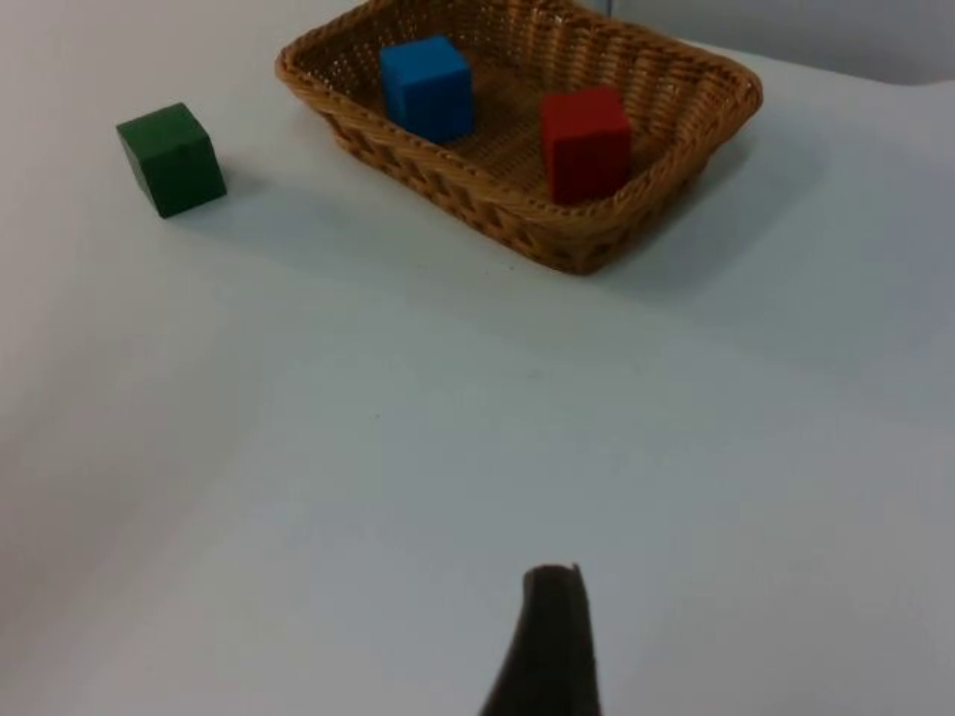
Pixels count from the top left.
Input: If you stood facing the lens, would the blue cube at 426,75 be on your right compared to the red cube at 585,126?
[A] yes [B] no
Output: A
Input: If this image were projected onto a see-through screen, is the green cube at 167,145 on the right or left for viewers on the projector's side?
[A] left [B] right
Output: A
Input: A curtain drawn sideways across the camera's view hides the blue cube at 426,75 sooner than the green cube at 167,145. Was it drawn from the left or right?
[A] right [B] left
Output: A
